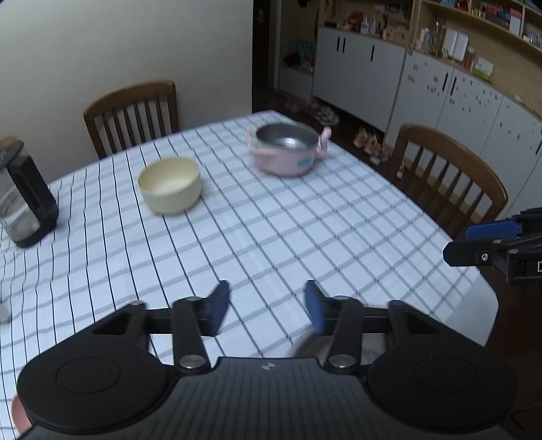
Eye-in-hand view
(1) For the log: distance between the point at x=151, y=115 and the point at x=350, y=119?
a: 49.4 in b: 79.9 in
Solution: b
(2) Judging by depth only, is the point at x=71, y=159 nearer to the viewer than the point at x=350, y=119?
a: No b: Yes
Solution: b
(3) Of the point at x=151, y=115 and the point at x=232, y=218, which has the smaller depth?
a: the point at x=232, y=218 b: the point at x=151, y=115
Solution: a
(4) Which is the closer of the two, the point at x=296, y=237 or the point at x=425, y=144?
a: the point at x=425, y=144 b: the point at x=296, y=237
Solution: b
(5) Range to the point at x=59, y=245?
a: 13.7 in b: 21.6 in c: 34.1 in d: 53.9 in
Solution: a
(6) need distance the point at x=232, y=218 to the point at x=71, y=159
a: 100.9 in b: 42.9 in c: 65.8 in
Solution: b
